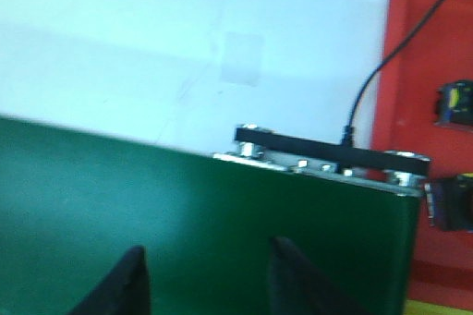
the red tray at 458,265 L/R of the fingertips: right
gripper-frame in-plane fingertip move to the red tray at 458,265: 7.0 in right, 4.7 in down
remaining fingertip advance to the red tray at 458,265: 7.3 in
